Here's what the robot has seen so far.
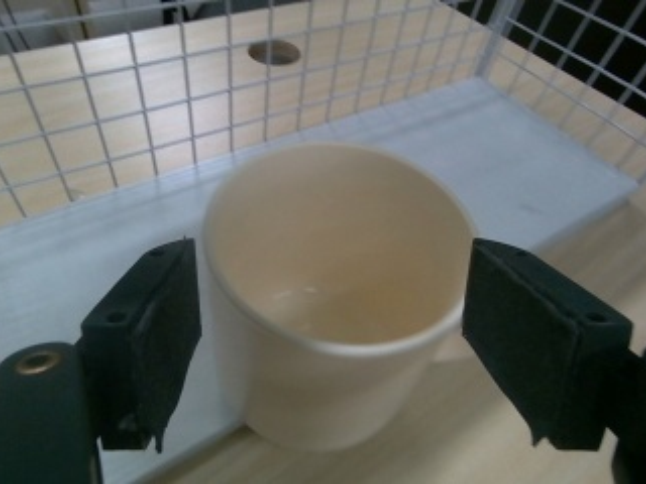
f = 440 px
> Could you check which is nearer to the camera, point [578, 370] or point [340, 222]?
point [578, 370]
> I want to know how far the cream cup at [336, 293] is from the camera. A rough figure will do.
22cm
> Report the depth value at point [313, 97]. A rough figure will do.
36cm
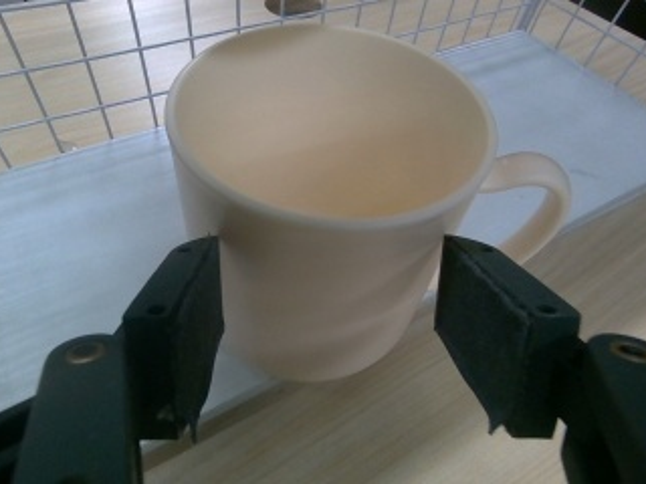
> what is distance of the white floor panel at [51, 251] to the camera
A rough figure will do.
18cm
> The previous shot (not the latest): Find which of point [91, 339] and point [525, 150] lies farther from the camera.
point [525, 150]
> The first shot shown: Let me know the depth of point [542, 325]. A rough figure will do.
7cm
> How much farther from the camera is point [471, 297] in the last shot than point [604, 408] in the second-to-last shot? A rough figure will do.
2cm
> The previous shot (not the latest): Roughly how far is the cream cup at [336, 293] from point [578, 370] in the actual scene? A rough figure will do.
15cm
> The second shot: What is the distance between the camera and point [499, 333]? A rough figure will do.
8cm
